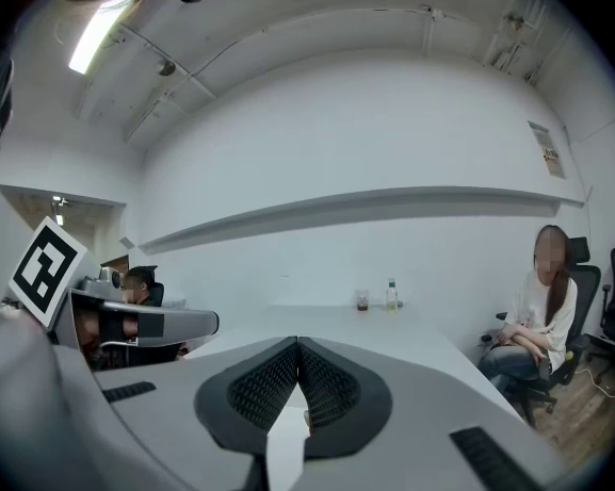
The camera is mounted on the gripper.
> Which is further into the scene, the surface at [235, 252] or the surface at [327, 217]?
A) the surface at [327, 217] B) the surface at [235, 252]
B) the surface at [235, 252]
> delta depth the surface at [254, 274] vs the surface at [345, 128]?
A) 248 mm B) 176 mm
A) 248 mm
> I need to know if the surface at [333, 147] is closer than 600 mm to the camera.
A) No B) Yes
A) No
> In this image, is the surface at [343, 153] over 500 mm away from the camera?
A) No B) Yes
B) Yes
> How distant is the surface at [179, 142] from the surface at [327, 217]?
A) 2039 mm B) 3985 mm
A) 2039 mm
